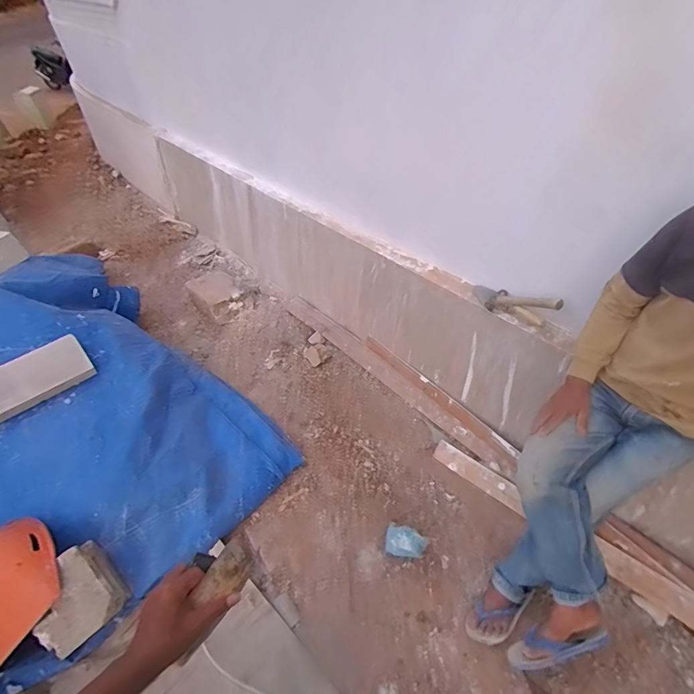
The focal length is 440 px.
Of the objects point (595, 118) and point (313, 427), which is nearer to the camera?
point (595, 118)

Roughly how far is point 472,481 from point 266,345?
1597 millimetres

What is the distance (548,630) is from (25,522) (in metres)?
1.768

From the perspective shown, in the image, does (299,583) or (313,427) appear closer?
(299,583)

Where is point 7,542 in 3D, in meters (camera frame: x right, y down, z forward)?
(-1.197, 0.691, 1.544)

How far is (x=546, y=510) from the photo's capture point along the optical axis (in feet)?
3.623

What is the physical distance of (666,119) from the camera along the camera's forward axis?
3.731ft

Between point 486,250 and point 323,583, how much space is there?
1.432 metres

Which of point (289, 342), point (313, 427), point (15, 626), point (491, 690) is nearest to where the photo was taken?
point (491, 690)

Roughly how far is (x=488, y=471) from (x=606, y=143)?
121.6 cm

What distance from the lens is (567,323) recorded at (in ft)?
4.865

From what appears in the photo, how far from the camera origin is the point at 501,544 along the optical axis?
153.1 cm

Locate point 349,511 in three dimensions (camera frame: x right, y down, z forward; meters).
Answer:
(0.009, 0.646, 1.718)

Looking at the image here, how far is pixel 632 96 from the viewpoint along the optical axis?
46.91 inches

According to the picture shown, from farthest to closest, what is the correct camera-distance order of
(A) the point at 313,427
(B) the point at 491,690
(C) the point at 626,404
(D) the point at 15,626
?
(A) the point at 313,427 > (D) the point at 15,626 > (B) the point at 491,690 > (C) the point at 626,404

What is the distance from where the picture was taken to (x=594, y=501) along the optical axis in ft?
3.715

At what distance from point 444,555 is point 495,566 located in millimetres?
168

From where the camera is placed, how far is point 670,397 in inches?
39.83

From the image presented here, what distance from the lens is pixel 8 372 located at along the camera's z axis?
205.9 centimetres

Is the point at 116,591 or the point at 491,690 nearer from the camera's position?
the point at 491,690

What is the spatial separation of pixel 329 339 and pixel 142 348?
1.073 metres

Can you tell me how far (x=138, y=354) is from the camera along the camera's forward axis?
2419 mm

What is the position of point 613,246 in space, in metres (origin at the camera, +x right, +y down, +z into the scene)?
(0.821, -0.308, 1.346)
